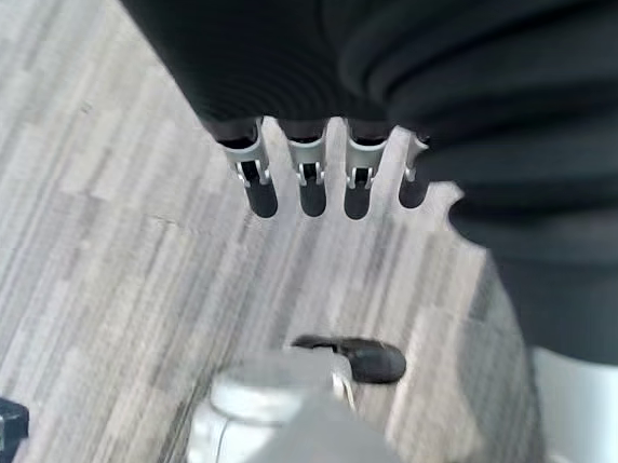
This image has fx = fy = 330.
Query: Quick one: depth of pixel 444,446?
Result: Looks like 20.0 inches.
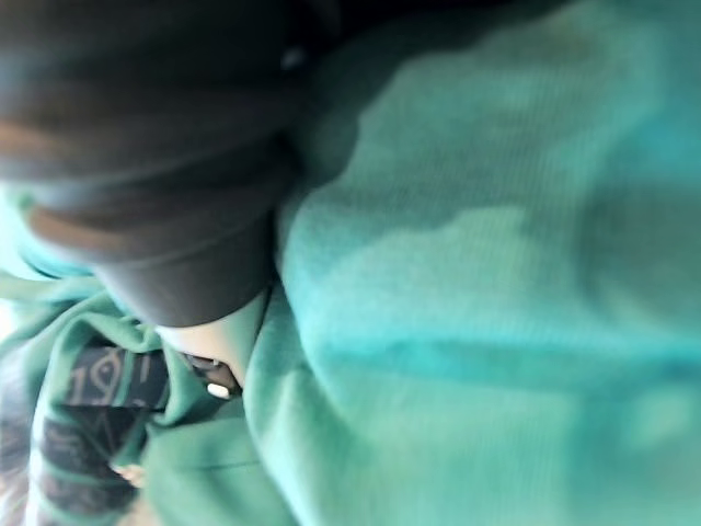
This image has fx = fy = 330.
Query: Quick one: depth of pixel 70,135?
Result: Looks like 3.1 inches.
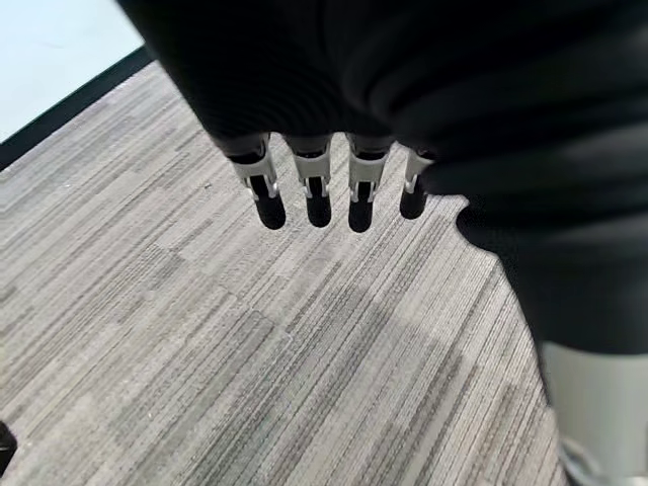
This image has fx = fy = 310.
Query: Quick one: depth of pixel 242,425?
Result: Looks like 17.6 inches.
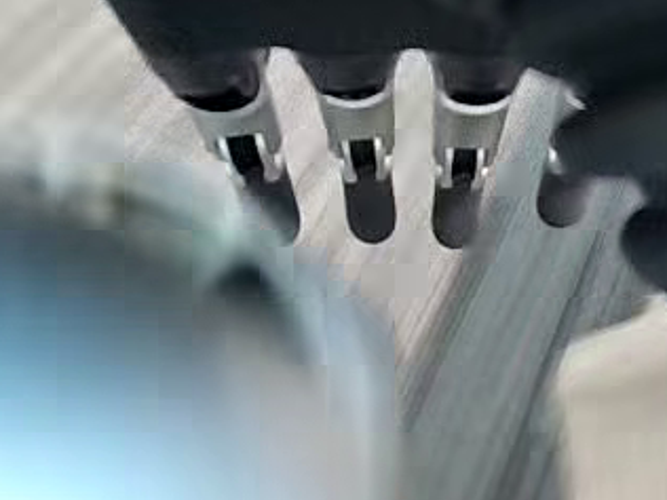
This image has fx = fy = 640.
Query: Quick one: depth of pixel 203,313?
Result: Looks like 4.6 inches.
